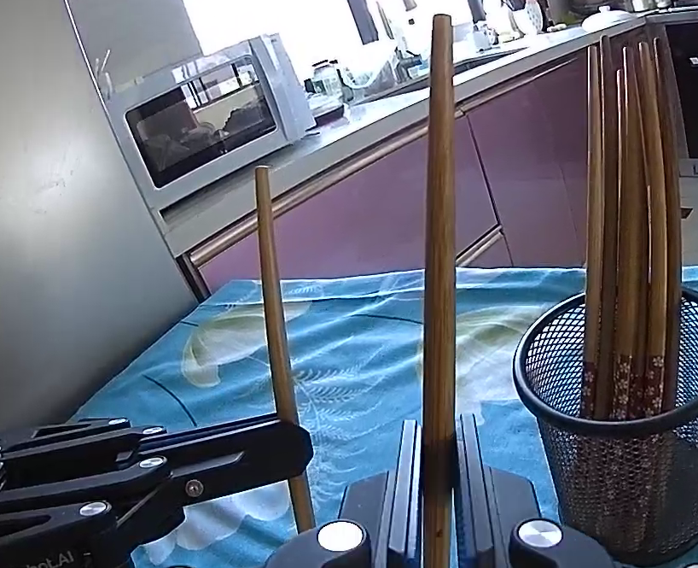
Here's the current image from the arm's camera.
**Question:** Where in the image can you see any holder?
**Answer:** (x=631, y=468)

